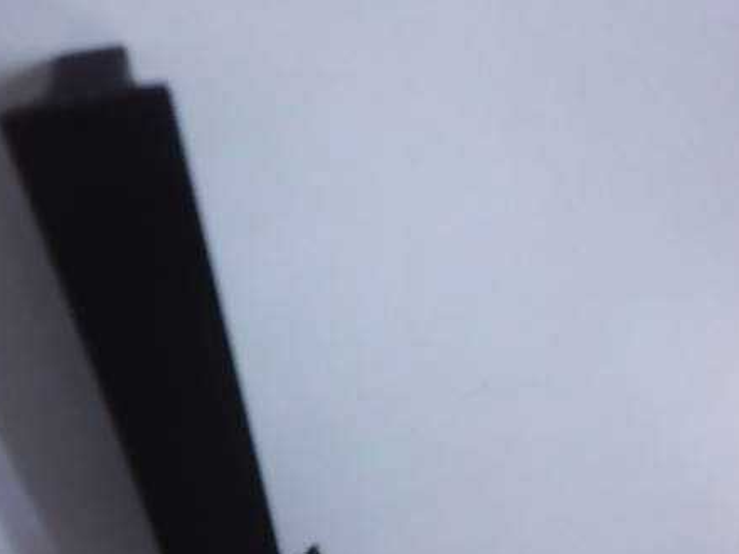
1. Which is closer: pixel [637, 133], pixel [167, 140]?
Pixel [167, 140].
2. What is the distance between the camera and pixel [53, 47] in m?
About 0.072 m.
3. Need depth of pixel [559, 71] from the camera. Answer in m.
About 0.085 m.
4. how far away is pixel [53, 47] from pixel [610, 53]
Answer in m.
About 0.059 m.
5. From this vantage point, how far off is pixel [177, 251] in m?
About 0.072 m.
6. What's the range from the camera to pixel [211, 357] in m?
About 0.078 m.
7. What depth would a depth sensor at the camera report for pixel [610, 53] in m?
About 0.086 m.
